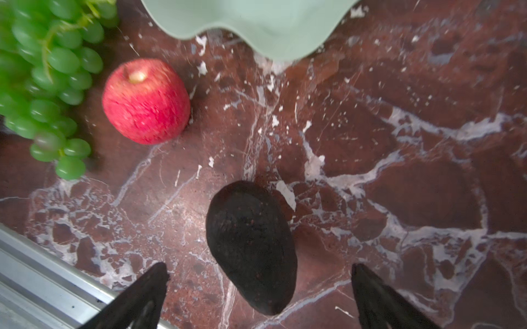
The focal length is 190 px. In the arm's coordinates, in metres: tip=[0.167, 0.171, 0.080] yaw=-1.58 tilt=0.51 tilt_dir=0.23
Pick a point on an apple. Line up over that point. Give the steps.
Apple: at (145, 101)
Going straight down, the gripper lands at: (258, 253)
Gap right in the picture ≈ -0.075 m
Gap up in the picture ≈ 0.091 m
Picture right, in the arm's axes = (cos(yaw), sin(yaw)) = (cos(-1.58), sin(-1.58)) = (-0.009, -1.000)
Picture up, in the arm's axes = (-sin(yaw), cos(yaw)) = (1.000, -0.009)
Move = gap right × picture right + gap up × picture up = -0.075 × (-0.009, -1.000) + 0.091 × (1.000, -0.009) = (0.092, 0.074) m
Target = tip + move = (0.167, 0.171) + (0.092, 0.074) = (0.259, 0.245) m
Distance to move = √(0.092² + 0.074²) = 0.118 m
Lined up to begin with (within 0.02 m)? 0.118 ≥ 0.02, so no
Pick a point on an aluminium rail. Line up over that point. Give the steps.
Aluminium rail: at (42, 270)
Going straight down, the gripper lands at: (258, 253)
Gap right in the picture ≈ -0.229 m
Gap up in the picture ≈ -0.046 m
Picture right, in the arm's axes = (cos(yaw), sin(yaw)) = (cos(-1.58), sin(-1.58)) = (-0.009, -1.000)
Picture up, in the arm's axes = (-sin(yaw), cos(yaw)) = (1.000, -0.009)
Move = gap right × picture right + gap up × picture up = -0.229 × (-0.009, -1.000) + (-0.046) × (1.000, -0.009) = (-0.044, 0.229) m
Target = tip + move = (0.167, 0.171) + (-0.044, 0.229) = (0.123, 0.400) m
Distance to move = √((-0.044)² + 0.229²) = 0.233 m
Lined up to begin with (within 0.02 m)? 0.233 ≥ 0.02, so no
